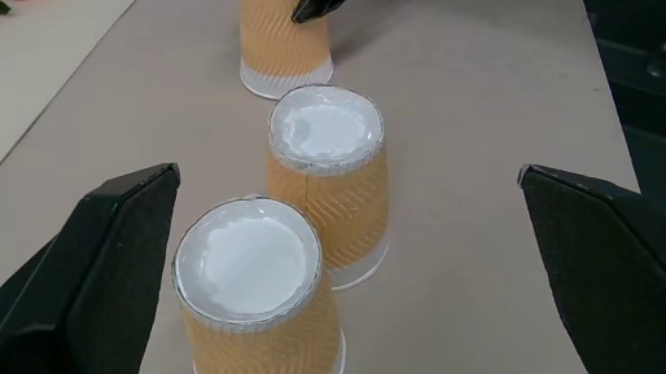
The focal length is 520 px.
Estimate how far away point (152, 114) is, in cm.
34.8
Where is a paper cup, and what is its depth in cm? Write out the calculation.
Pixel: (252, 286)
Edge pixels: (188, 333), (333, 300)
Size in the image = √((333 - 188)² + (333 - 300)²) = 149 px
Real size ≈ 5.3 cm
Depth = focal length × real size / size in the image = 520 × 5.3 / 149 = 18.5 cm
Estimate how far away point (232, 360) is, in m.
0.177
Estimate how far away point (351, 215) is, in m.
0.231
